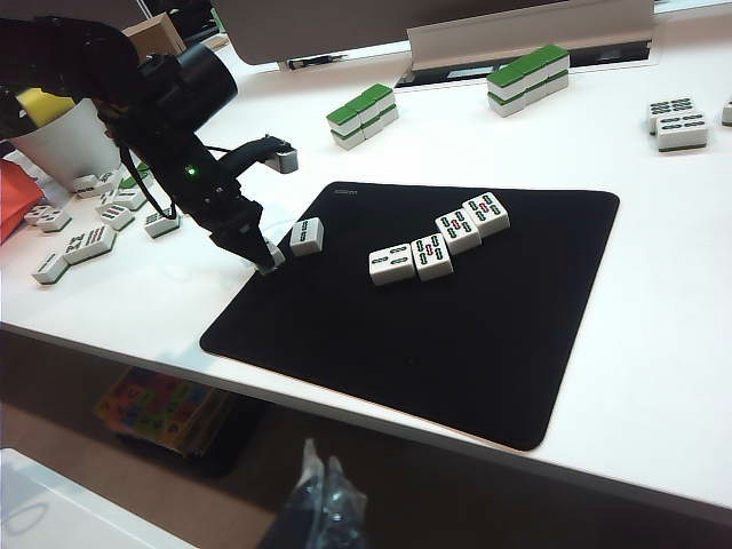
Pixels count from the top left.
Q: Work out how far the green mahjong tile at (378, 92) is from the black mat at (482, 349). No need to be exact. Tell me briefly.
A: I'd say 47 cm.
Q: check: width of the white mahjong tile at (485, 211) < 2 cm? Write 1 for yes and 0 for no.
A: 0
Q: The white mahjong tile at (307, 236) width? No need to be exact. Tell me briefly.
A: About 4 cm, judging by the image.
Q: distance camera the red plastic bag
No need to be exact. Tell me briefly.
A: Depth: 93 cm.
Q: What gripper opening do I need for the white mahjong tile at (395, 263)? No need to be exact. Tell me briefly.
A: 4 cm wide.
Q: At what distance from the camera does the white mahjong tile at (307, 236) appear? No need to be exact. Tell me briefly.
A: Depth: 59 cm.
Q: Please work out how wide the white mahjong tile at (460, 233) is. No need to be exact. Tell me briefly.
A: Something like 3 cm.
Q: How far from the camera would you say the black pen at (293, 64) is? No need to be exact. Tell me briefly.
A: Maybe 109 cm.
